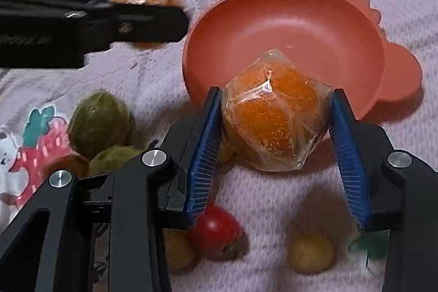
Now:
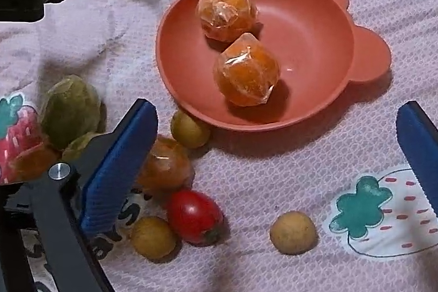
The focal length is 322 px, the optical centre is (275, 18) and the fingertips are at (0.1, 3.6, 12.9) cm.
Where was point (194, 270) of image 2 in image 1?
[210, 284]
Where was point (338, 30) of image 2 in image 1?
[369, 45]
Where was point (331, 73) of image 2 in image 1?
[360, 89]
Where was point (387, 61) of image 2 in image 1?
[418, 78]
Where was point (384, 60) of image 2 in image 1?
[414, 77]
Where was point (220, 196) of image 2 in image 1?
[242, 213]
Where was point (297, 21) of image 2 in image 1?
[328, 35]
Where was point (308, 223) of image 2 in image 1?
[327, 244]
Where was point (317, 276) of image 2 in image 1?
out of view
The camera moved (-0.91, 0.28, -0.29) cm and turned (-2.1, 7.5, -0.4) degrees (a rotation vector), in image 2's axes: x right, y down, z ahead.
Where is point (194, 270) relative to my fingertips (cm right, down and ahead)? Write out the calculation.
In image 1: (210, 284)
Lens distortion: too large to triangulate
Depth by eye ~ 12.7 cm
Right of the camera ~ -4.3 cm
Down from the camera ~ 13.3 cm
From the fingertips = (right, down, depth) - fingertips = (-4.3, 13.3, 12.7) - (0.1, 3.6, 12.9) = (-4.4, 9.7, -0.2) cm
Between the fingers? no
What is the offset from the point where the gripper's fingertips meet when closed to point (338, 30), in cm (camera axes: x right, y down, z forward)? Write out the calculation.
In image 1: (369, 45)
Lens distortion: too large to triangulate
Depth by eye ~ 22.0 cm
Right of the camera = (x - centre x) * depth / focal length = (338 - 275) * 22.0 / 322 = 4.3 cm
Down from the camera = (y - centre y) * depth / focal length = (30 - 18) * 22.0 / 322 = 0.8 cm
From the fingertips = (right, down, depth) - fingertips = (4.3, 0.8, 22.0) - (0.1, 3.6, 12.9) = (4.2, -2.8, 9.1) cm
Between the fingers? no
